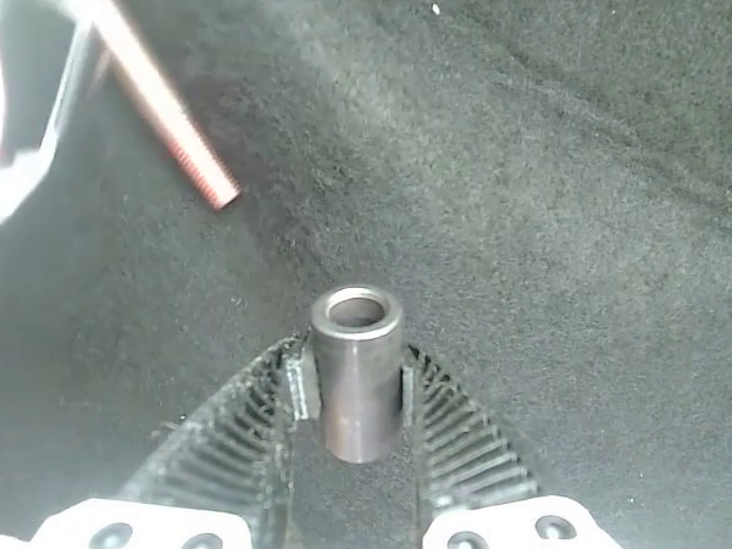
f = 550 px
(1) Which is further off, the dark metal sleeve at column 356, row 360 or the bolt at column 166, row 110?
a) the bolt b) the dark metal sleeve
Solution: a) the bolt
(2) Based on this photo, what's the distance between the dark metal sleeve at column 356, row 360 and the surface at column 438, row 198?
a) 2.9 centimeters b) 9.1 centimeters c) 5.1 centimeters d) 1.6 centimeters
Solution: b) 9.1 centimeters
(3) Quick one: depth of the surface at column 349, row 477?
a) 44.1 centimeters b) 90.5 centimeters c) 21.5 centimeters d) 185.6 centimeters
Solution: c) 21.5 centimeters
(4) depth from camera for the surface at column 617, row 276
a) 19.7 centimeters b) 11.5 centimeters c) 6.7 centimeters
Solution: a) 19.7 centimeters
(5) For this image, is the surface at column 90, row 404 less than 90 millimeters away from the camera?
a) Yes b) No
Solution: b) No
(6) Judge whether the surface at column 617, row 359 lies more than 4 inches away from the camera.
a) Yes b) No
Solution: a) Yes
